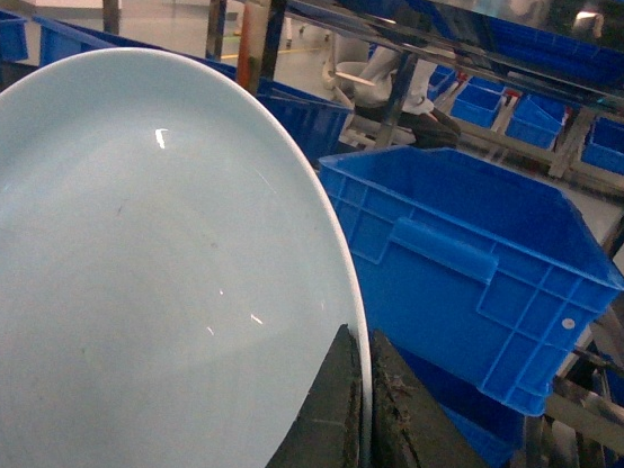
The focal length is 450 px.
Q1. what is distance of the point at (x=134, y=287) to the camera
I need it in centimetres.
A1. ~13.0 cm

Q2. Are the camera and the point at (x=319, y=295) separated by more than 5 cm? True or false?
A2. True

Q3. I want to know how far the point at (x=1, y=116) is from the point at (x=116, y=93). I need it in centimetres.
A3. ~3.7 cm

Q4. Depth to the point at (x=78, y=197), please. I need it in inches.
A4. ~5.6 in

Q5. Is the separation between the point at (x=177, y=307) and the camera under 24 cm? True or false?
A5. True

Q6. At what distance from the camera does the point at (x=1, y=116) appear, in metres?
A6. ~0.137 m

